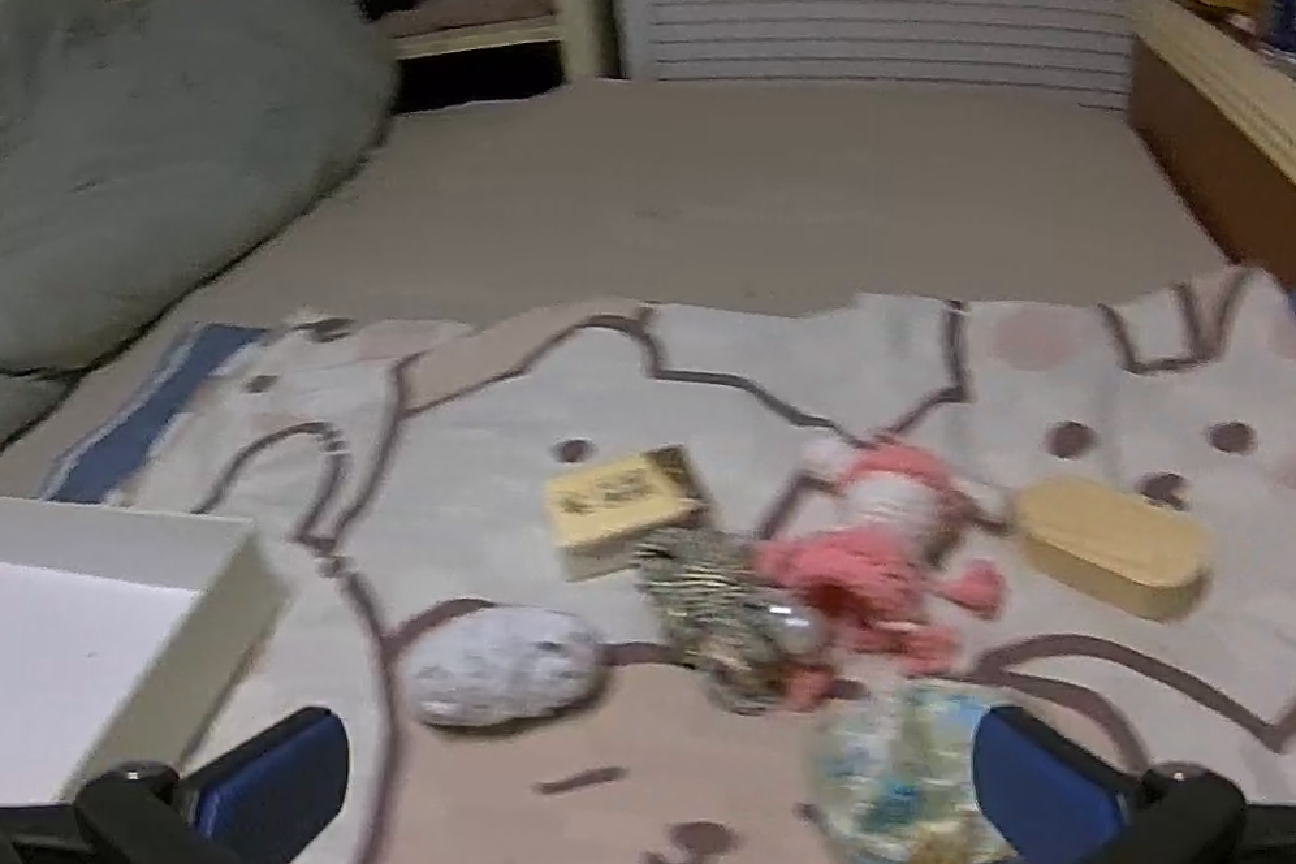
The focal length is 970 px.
> Which way, right or left, should you tell someone standing in front of the camera and facing it to turn so the pink knitted doll is straight ahead?
left
> Counting items across the picture from one side, which side, right or left, should you count from for the speckled white pouch at (x=506, y=662) to be counted before the pink knitted doll?
left
> Suppose the lens faces south horizontally: is the white open box at (x=37, y=601) more to the east or west of the image centre?
east
